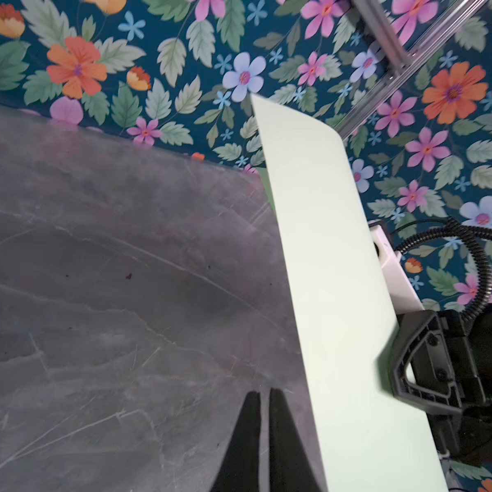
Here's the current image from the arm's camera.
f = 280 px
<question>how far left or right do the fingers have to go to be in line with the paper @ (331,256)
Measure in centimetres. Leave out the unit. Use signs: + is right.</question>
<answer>3.8</answer>
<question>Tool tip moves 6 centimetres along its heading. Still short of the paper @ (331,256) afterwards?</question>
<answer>yes</answer>
